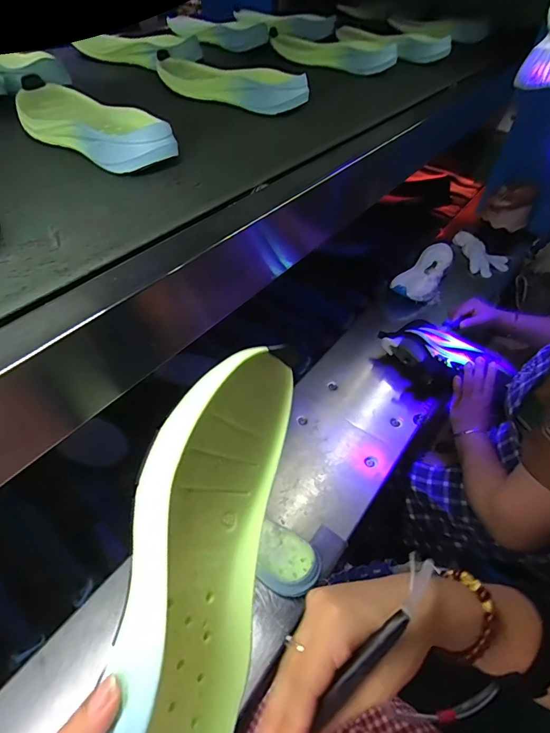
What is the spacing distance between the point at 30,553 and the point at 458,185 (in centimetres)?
176.2

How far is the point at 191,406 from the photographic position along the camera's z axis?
25.3cm

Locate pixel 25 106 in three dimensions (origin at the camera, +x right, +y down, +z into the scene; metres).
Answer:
(-0.337, -0.352, 0.560)

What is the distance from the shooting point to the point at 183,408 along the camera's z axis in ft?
0.828

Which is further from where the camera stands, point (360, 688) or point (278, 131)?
point (278, 131)

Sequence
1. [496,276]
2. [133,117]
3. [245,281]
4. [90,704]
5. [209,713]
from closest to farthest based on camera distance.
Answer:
[90,704], [209,713], [133,117], [245,281], [496,276]

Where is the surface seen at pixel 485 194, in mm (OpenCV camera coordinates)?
(646, -526, 1268)

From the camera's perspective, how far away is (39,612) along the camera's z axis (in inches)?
23.69

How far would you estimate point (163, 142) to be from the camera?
484 mm

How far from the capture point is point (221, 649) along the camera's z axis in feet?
0.896

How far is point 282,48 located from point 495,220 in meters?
0.778

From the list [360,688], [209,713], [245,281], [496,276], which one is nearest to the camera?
[360,688]

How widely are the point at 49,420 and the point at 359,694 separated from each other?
596 millimetres

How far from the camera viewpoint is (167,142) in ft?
1.598

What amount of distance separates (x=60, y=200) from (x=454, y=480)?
2.619ft

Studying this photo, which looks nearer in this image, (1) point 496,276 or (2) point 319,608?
(2) point 319,608

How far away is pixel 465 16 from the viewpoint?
1.119 meters

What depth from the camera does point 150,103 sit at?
0.761 meters

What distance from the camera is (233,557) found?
0.288 m

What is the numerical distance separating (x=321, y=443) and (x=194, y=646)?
1.651 feet

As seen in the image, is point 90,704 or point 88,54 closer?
point 90,704

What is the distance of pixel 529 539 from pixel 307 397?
41.5 centimetres

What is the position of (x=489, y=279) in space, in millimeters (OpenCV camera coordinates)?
(603, -244, 1165)
